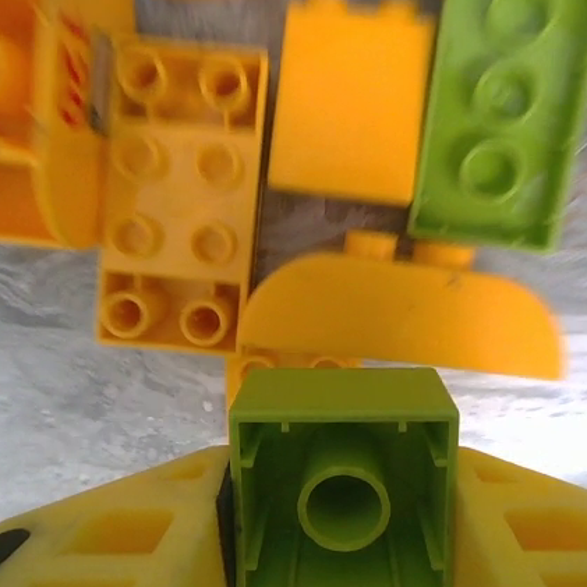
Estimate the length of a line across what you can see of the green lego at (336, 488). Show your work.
True size ≈ 3.1 cm
Edges: (234, 488), (453, 488)
Size in pixels = 453 - 234 = 219 px
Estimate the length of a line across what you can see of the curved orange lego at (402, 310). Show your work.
True size ≈ 5.9 cm
Edges: (252, 294), (558, 327)
Size in pixels = √((558 - 252)² + (327 - 294)²) = 308 px
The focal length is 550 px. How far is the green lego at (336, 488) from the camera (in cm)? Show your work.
Depth = focal length · true size / size in pixels = 550 · 3.1 / 219 = 7.8 cm
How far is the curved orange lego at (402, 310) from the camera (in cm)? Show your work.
Depth = focal length · true size / size in pixels = 550 · 5.9 / 308 = 10.5 cm
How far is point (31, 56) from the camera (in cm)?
9.3
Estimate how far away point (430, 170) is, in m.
0.119
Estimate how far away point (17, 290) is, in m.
0.134
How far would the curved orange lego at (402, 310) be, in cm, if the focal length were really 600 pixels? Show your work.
Depth = focal length · true size / size in pixels = 600 · 5.9 / 308 = 11.5 cm
